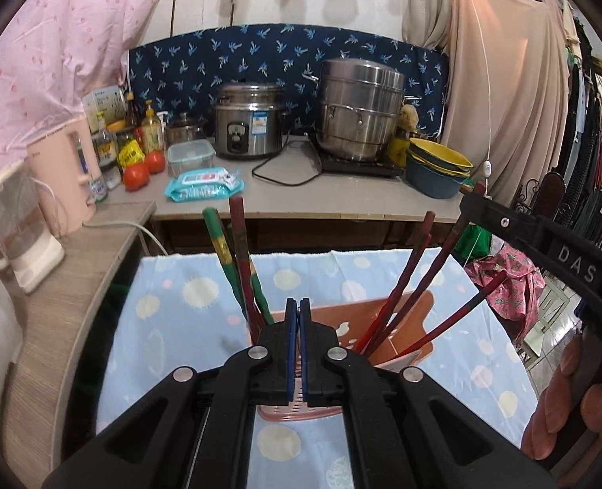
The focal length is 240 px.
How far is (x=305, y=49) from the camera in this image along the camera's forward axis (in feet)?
2.429

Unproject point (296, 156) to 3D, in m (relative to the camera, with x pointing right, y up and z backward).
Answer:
(-0.017, 0.322, -0.844)

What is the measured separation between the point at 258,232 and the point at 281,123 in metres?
0.395

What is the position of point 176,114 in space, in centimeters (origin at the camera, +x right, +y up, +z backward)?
(-56.1, 58.6, -88.0)

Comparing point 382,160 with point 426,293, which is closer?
point 426,293

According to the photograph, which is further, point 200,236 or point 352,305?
point 200,236

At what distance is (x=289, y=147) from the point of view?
0.916 meters

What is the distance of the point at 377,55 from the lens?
0.765 metres

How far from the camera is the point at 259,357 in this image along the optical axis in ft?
0.257

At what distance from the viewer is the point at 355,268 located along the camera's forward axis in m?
0.450

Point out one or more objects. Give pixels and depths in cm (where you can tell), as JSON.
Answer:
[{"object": "wipes pack", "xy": [203, 185], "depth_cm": 54.5}, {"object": "rice cooker", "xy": [246, 120], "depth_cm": 66.7}, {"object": "pink kettle", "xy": [65, 175]}, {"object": "light blue dotted cloth", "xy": [179, 301], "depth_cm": 34.2}, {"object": "steel steamer pot", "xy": [361, 108], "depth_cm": 61.4}, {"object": "grey counter", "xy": [298, 191], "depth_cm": 62.4}]

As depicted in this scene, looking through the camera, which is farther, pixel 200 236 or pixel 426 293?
pixel 200 236

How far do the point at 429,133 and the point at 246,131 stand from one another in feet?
2.581

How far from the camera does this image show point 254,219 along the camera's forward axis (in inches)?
24.27

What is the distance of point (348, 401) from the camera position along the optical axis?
6.2 cm

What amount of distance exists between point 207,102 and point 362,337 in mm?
1057

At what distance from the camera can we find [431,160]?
2.049 feet

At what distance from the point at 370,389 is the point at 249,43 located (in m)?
1.075
